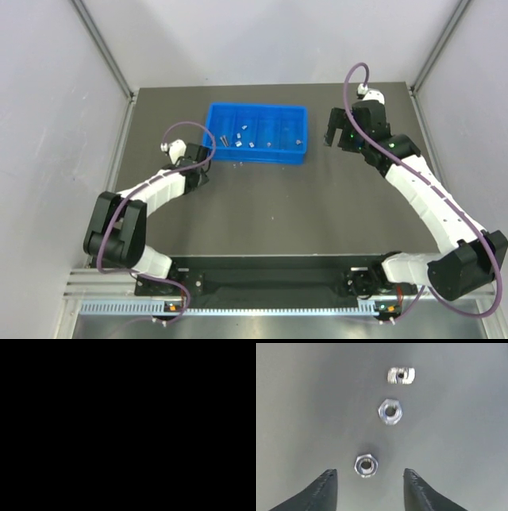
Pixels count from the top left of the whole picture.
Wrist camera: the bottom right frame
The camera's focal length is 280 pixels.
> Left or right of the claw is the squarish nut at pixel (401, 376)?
Right, as far as I can tell.
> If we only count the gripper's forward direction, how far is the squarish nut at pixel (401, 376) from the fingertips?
Close to 0.050 m.
